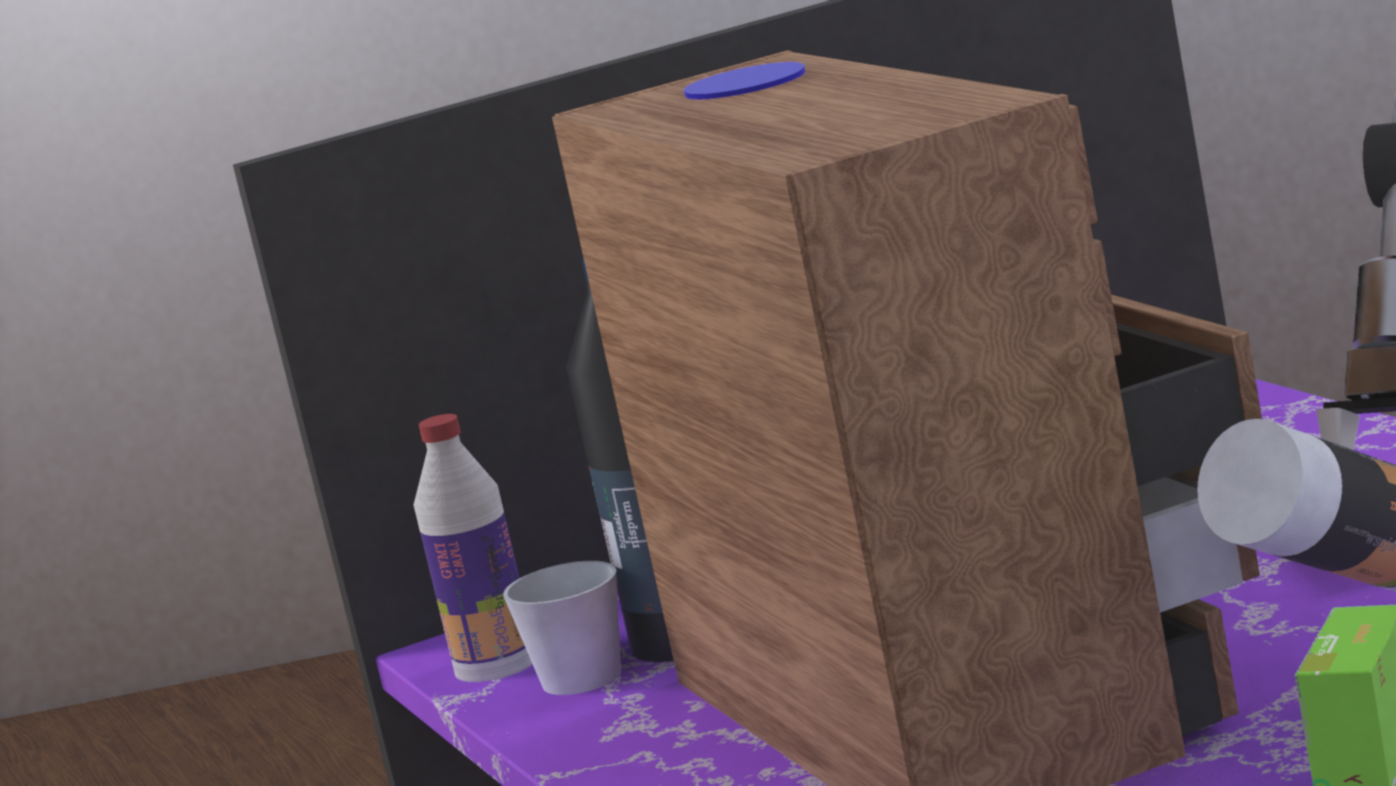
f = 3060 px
**what depth is the spot at (719,471) at
1) 2.06 m
2) 0.92 m
3) 1.38 m**
1)

**Is the bottle at pixel (468,556) or is the spot at (829,454) the farther one from the camera?
1) the spot at (829,454)
2) the bottle at pixel (468,556)**
2)

**Of the two, the spot at (1223,502) and the coaster at pixel (744,81), which is closest to the camera?
1) the spot at (1223,502)
2) the coaster at pixel (744,81)**
1)

**What's the depth to the cup at pixel (569,624)?
1) 3.81 m
2) 2.28 m**
2)

**Does the spot at (180,441) sit beyond the 8.8 m mark from the camera?
1) No
2) Yes**
1)

**Estimate the camera's range to the spot at (1345,581).
1) 2.20 m
2) 21.32 m
3) 4.69 m
4) 10.00 m**
1)

